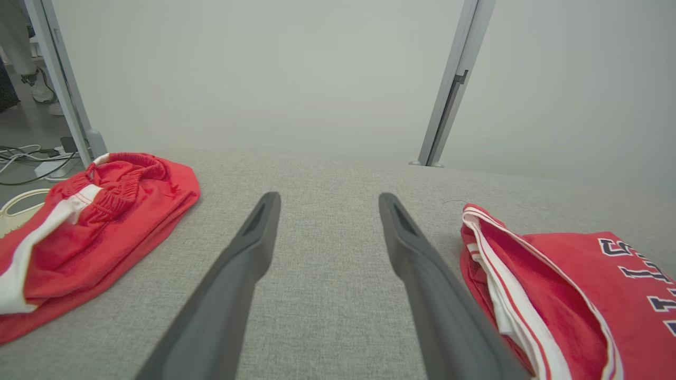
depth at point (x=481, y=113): 27.1 inches
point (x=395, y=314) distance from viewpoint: 8.1 inches
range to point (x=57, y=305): 7.0 inches
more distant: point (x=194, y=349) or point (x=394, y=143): point (x=394, y=143)
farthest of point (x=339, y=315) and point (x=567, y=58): point (x=567, y=58)
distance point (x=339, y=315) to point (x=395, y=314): 1.8 inches
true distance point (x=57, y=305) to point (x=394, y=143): 27.7 inches
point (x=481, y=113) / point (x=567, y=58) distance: 9.0 inches
